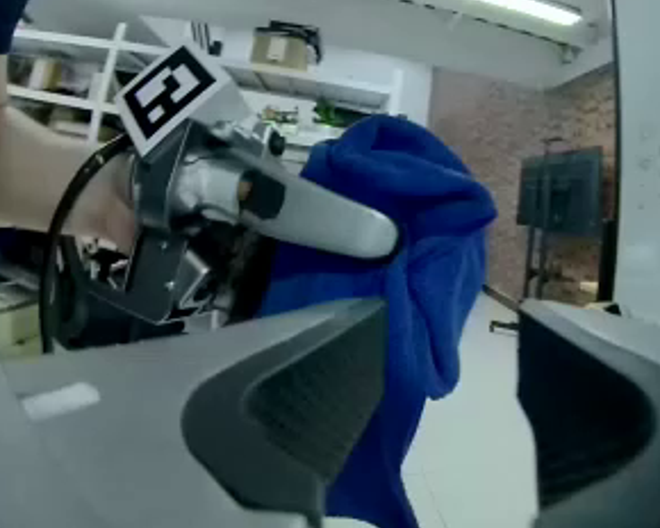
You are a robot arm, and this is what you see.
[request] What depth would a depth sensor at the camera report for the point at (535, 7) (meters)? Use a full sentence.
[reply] The camera sees the point at (535, 7) at a depth of 1.46 m.
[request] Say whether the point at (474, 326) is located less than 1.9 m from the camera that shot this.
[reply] No
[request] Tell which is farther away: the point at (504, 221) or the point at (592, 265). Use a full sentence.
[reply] Of the point at (504, 221) and the point at (592, 265), the more distant from the viewpoint is the point at (504, 221).
